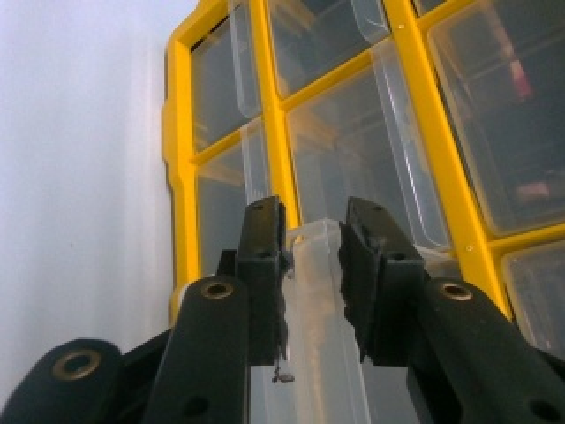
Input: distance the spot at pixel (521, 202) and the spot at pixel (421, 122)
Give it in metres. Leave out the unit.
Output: 0.057
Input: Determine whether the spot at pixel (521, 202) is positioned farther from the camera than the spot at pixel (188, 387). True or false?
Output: true
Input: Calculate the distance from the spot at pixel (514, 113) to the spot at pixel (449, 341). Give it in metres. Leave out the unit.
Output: 0.144
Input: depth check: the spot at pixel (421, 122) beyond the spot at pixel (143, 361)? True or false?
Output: true
